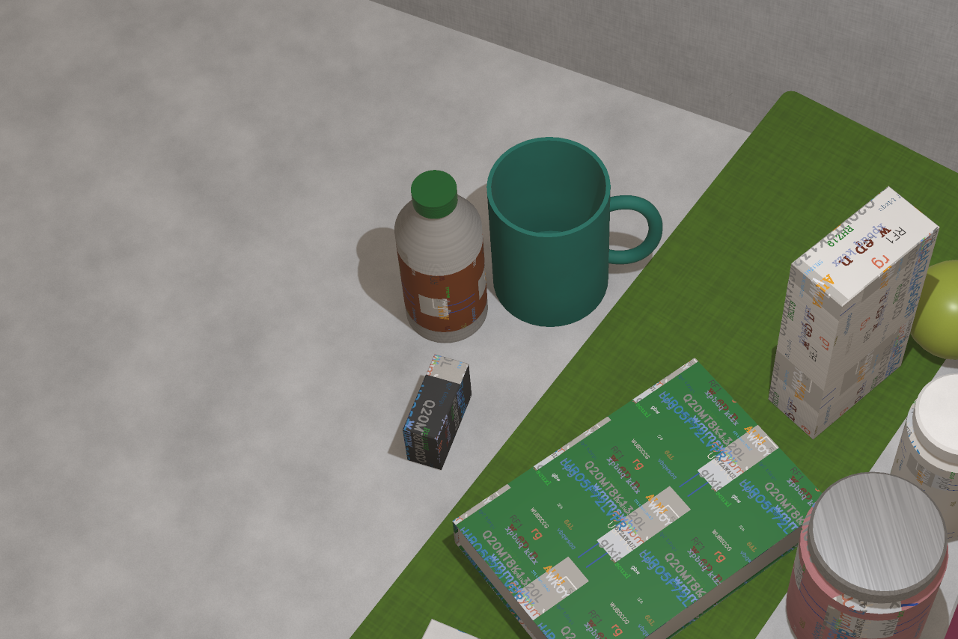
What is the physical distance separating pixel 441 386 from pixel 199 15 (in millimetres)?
425

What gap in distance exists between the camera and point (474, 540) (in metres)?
1.225

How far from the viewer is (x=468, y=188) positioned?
1.415 metres

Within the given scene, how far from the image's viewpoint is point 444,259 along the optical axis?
4.126 ft

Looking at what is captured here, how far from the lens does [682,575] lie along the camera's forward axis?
1.205m

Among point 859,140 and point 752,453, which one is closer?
point 752,453

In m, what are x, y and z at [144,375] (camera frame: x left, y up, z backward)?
(0.236, -0.039, -1.341)

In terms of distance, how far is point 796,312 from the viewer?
47.17 inches

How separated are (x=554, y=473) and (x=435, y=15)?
2.547ft

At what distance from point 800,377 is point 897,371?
4.06 inches

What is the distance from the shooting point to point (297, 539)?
126.8 centimetres

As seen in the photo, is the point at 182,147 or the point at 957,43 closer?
the point at 182,147

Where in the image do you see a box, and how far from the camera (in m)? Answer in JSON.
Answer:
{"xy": [850, 310], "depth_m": 1.164}

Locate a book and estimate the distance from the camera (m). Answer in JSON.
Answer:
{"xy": [641, 518], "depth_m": 1.228}

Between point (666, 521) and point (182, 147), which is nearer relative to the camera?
point (666, 521)

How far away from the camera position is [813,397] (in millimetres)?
1251

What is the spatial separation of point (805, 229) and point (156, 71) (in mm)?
517

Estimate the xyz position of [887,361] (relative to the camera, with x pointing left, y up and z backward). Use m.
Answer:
(-0.276, -0.029, -1.288)

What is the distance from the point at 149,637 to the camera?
1.235 m
